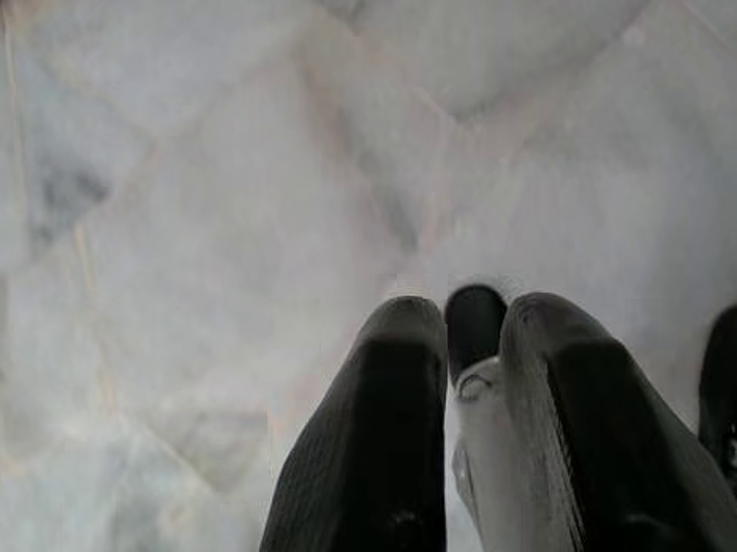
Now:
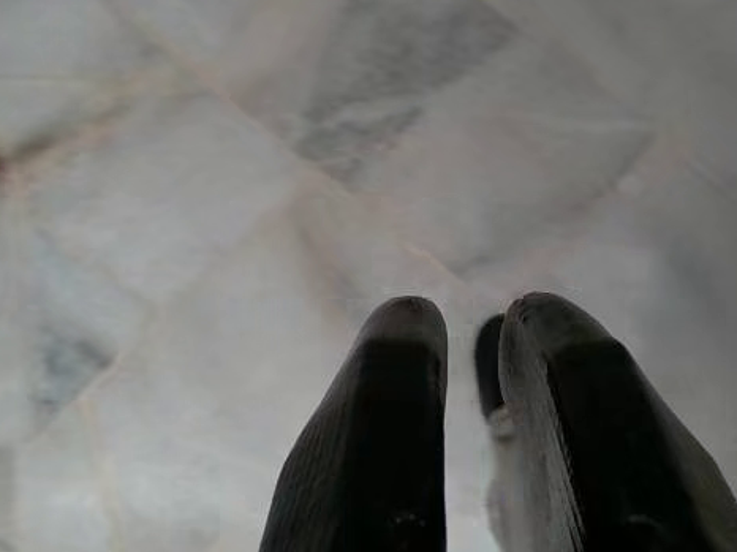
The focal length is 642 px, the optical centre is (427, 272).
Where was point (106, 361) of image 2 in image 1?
[103, 193]
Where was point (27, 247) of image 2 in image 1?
[28, 80]
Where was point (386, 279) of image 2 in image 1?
[387, 121]
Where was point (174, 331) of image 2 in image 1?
[172, 166]
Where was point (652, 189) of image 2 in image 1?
[659, 42]
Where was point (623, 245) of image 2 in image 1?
[627, 97]
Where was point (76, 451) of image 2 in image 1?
[70, 282]
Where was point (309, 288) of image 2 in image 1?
[309, 128]
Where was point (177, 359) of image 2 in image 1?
[174, 194]
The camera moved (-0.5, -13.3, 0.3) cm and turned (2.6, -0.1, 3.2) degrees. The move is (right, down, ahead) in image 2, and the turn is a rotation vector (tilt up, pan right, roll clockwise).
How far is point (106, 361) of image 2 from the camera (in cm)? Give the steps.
Same point in image 1: (103, 193)
Lens distortion: small
With the camera's turn undone = (103, 193) rotated by (-2.6, 0.1, -3.2) degrees = (103, 241)
Parallax in y = 241 − 361 = -120 px
Pixels from centre = 241 − 272 = -31 px
Depth = (focal length × move down − pixels from centre × move ahead) / parallax = (642 × (-13.3) − (-31) × 0.3) / (-120) = (-8538.6 − (-9.3)) / (-120) = -8529.3 / (-120) = 71.1 cm
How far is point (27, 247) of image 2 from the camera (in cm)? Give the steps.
Same point in image 1: (28, 80)
Lens distortion: small
With the camera's turn undone = (28, 80) rotated by (-2.6, 0.1, -3.2) degrees = (25, 134)
Parallax in y = 134 − 247 = -113 px
Pixels from centre = 134 − 272 = -138 px
Depth = (focal length × move down − pixels from centre × move ahead) / parallax = (642 × (-13.3) − (-138) × 0.3) / (-113) = (-8538.6 − (-41.4)) / (-113) = -8497.2 / (-113) = 75.2 cm
